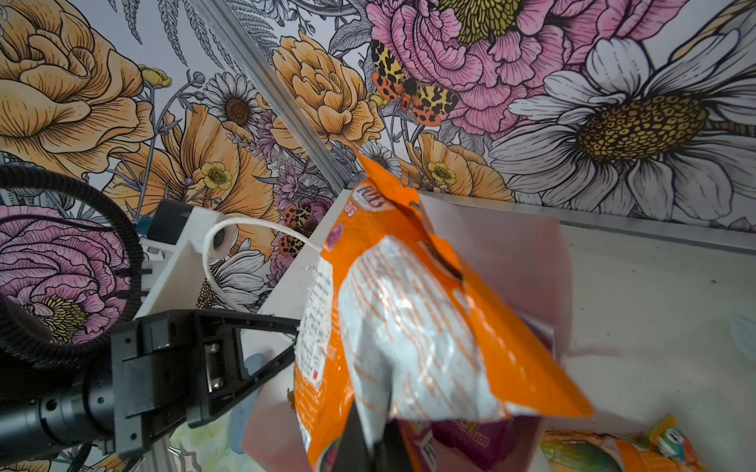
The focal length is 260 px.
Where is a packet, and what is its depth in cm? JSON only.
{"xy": [413, 345], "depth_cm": 7.0}
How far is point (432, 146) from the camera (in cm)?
49.9
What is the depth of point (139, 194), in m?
0.507
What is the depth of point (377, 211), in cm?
9.5
